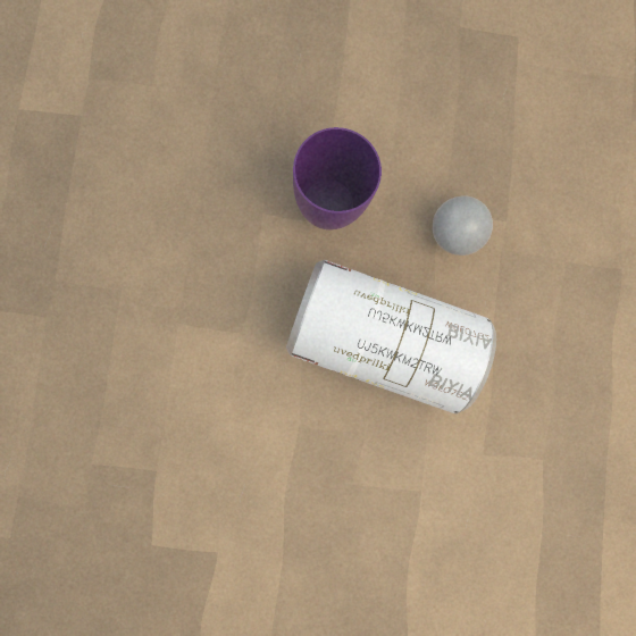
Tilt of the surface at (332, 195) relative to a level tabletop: 0°
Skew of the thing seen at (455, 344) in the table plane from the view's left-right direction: 19°
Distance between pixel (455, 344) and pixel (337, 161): 15 cm
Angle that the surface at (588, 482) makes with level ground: 0°
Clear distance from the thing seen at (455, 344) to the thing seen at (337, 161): 2 cm
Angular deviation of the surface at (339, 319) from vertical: 81°
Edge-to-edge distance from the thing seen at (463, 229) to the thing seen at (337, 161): 5 cm
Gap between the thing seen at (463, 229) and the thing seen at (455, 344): 4 cm
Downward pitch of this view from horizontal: 83°
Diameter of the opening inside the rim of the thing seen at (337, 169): 5 cm
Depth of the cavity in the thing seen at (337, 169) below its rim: 7 cm
